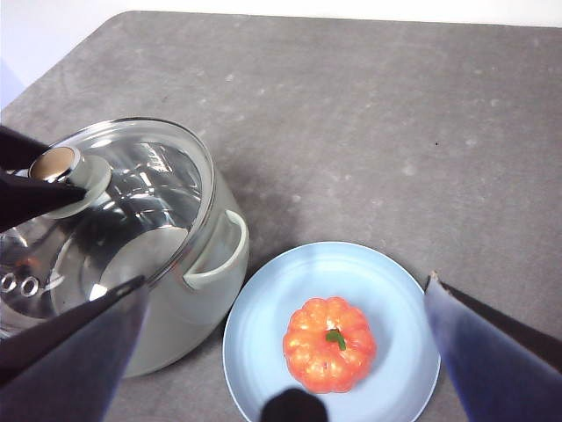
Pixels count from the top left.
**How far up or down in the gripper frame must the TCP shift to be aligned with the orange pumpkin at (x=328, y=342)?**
Down: 0.149m.

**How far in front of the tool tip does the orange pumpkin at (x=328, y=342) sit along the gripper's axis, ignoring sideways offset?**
About 0.151m.

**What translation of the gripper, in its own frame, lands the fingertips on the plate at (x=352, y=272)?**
Right: 0.069m, down: 0.140m and forward: 0.251m.

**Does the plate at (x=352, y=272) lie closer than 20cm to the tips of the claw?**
nope

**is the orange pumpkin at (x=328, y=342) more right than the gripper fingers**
yep

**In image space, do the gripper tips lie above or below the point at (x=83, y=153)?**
Below.

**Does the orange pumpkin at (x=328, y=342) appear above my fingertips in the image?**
Nope.

